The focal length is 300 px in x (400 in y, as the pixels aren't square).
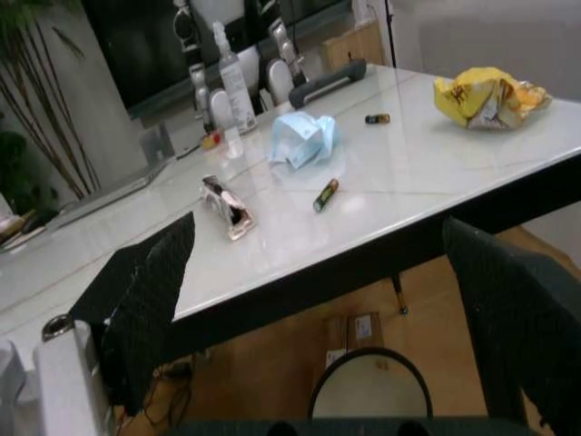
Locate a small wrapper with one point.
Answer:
(227, 209)

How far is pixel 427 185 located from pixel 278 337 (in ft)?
4.105

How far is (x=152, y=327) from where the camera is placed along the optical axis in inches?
3.51

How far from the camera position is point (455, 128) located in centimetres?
33.9

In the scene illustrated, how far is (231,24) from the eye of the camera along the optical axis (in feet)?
3.331

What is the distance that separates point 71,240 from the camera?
0.646 metres

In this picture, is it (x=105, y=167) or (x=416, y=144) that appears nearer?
(x=416, y=144)

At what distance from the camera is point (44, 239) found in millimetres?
767

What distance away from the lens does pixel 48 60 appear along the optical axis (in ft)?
7.163

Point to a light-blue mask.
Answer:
[303,138]

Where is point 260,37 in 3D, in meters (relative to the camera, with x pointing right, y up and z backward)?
(-0.102, 0.512, -1.099)

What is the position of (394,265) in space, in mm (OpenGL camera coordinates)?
(96, -32, -261)

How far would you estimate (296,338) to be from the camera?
1372 mm

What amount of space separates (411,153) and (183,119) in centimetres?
251.2

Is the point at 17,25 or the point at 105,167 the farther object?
the point at 105,167

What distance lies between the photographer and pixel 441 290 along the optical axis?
1.241m

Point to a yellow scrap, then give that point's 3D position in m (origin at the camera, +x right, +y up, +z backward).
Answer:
[491,95], at (0.200, 0.090, -0.283)

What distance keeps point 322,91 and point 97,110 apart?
248.3 centimetres

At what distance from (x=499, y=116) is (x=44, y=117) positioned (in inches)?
116.85

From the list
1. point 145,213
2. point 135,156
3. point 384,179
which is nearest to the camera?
point 384,179
